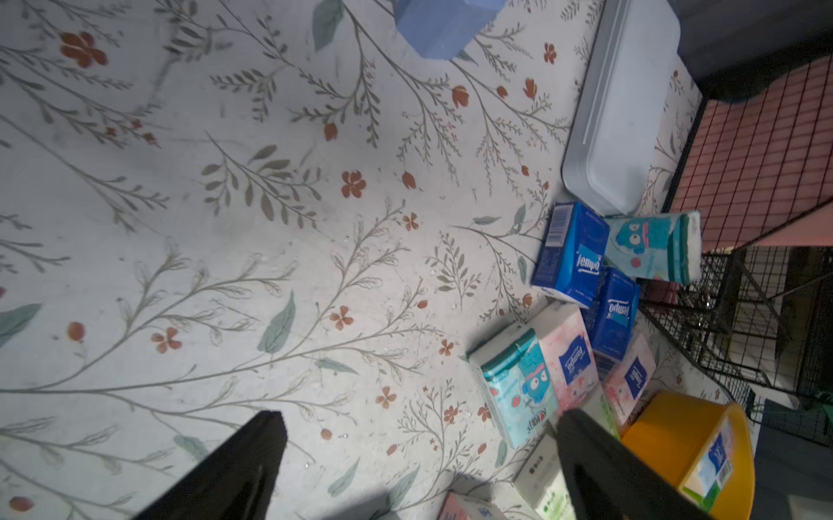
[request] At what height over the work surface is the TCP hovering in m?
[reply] Approx. 0.101m.
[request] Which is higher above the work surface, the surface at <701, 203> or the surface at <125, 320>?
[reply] The surface at <701, 203>.
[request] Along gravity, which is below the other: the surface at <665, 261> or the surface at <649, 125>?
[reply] The surface at <649, 125>.
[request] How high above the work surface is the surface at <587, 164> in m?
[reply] Approx. 0.026m.
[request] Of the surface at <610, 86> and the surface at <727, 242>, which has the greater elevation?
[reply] The surface at <727, 242>.
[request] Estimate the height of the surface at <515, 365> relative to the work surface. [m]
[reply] Approx. 0.028m.
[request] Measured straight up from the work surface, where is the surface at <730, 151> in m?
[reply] Approx. 0.045m.
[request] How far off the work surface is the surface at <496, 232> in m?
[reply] Approx. 0.000m.
